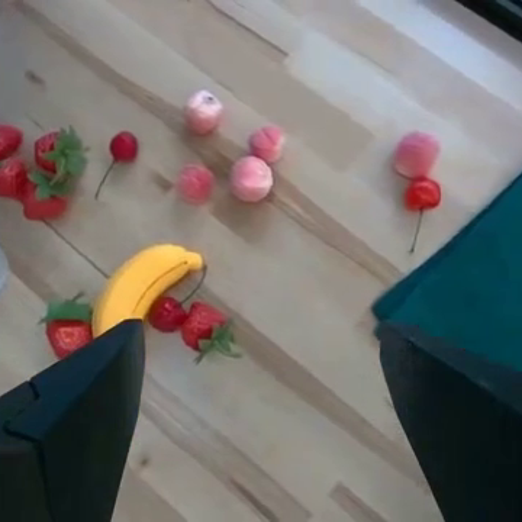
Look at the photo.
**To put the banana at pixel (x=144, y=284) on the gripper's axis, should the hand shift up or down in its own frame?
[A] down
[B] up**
[A]

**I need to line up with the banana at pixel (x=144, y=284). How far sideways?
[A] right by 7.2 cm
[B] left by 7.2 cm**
[B]

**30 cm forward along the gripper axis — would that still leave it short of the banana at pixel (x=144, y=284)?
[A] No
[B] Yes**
[A]

